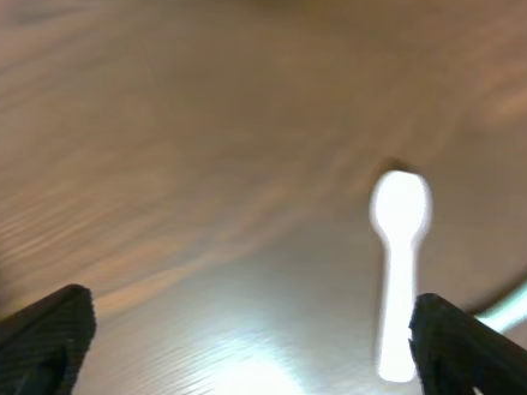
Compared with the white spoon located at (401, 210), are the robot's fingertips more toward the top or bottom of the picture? Bottom
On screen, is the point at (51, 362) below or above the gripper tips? Below
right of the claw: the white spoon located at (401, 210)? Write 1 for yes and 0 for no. 1
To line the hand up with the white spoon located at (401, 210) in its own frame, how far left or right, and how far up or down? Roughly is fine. Right 11 centimetres, down 7 centimetres
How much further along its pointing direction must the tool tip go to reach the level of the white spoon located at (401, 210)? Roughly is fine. Around 19 centimetres
